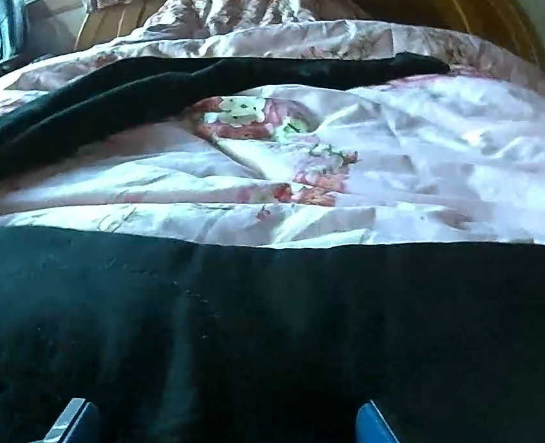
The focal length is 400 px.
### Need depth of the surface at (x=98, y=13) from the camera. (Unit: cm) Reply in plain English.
The surface at (x=98, y=13) has a depth from the camera of 161.5 cm.

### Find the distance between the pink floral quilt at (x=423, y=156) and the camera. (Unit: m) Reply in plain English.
The camera is separated from the pink floral quilt at (x=423, y=156) by 0.274 m.

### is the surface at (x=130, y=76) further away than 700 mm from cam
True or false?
false

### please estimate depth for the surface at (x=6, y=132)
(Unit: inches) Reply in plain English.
The distance from the camera to the surface at (x=6, y=132) is 12.7 in.

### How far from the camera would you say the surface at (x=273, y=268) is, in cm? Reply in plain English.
The estimated depth of the surface at (x=273, y=268) from the camera is 15.4 cm.

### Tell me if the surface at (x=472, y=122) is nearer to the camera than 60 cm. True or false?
true

